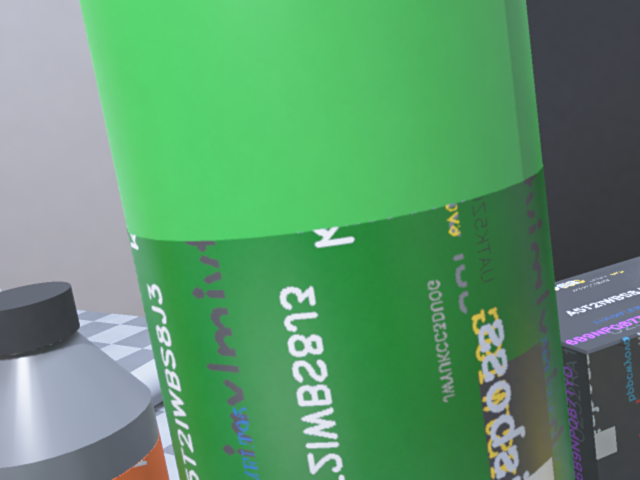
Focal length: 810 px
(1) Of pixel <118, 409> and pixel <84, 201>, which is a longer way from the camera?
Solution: pixel <84, 201>
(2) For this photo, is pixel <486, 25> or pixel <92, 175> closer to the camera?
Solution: pixel <486, 25>
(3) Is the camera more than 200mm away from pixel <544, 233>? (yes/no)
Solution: no
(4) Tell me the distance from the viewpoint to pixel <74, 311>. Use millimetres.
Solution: 243mm
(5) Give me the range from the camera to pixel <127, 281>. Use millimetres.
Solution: 3009mm
